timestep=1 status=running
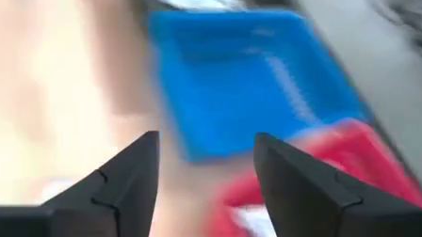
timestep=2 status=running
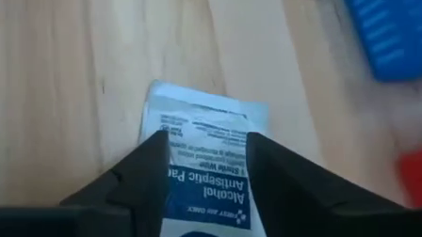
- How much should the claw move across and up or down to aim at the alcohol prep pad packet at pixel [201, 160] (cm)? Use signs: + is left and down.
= [0.2, 1.0]
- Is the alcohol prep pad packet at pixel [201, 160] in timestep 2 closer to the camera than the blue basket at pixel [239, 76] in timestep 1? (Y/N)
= Y.
